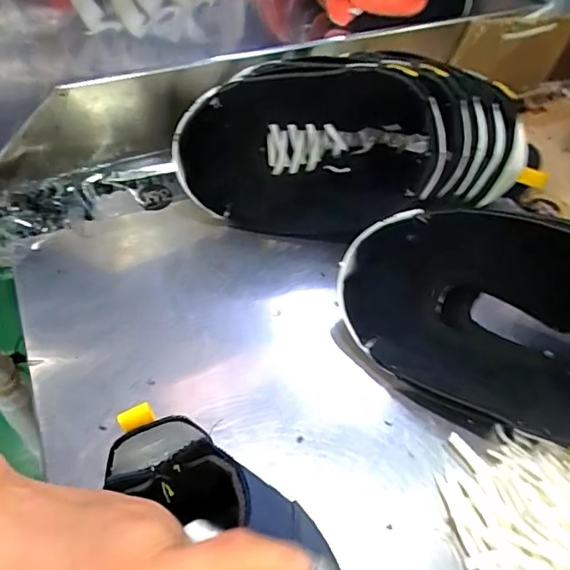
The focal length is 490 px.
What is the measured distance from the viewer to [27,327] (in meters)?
0.389

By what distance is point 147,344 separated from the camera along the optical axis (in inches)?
15.37

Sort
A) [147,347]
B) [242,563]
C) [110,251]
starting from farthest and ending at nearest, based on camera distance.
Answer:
[110,251], [147,347], [242,563]

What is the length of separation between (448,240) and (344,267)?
84mm

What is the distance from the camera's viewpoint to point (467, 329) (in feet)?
1.291

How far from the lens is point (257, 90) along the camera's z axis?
0.407 m

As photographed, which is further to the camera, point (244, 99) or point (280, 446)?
point (244, 99)

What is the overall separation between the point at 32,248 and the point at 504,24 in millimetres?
582

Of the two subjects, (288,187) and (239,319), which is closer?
(239,319)

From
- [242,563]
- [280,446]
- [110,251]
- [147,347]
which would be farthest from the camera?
[110,251]

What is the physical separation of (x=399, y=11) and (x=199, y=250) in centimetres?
56.6

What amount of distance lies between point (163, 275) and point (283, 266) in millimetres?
108

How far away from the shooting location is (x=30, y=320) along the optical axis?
39.4 centimetres

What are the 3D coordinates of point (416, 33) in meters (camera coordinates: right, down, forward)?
(0.152, -0.289, 0.562)

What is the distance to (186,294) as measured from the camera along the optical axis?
16.78 inches

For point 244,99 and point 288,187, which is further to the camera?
point 288,187

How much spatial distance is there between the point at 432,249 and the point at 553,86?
465 mm

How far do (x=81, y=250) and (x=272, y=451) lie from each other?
0.255 meters

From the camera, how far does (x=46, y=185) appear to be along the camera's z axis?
478mm

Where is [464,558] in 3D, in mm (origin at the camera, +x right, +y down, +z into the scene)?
(107, 163, 291)

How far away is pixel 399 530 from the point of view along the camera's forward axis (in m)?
0.305

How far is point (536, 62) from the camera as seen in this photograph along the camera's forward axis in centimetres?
65.7

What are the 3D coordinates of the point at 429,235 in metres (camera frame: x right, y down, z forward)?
(0.113, -0.039, 0.383)
